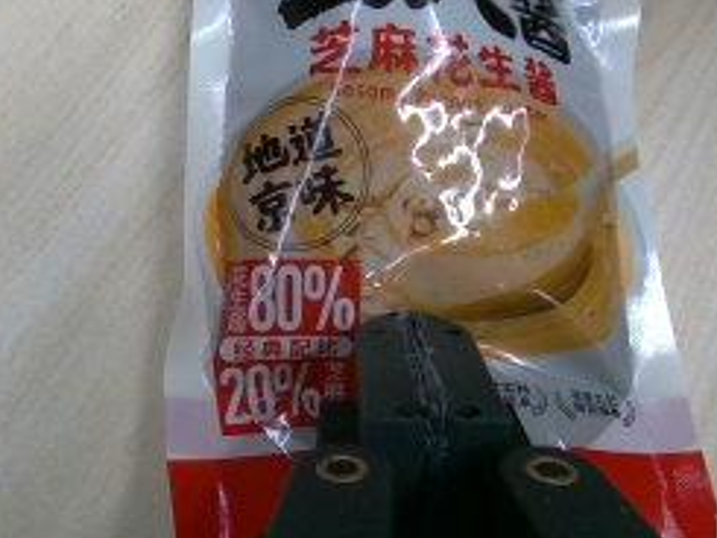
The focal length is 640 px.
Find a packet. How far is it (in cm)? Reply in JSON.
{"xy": [414, 168], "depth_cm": 10.8}
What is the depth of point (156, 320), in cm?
11.2
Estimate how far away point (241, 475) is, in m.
0.091
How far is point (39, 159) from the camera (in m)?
0.114
